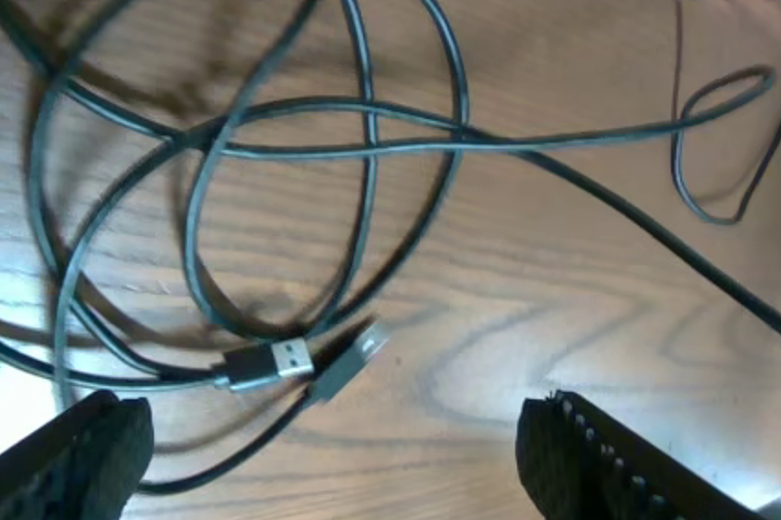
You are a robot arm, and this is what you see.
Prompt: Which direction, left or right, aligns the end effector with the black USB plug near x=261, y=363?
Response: Left

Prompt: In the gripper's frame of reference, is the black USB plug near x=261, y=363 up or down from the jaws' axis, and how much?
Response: Down: 7.3 cm

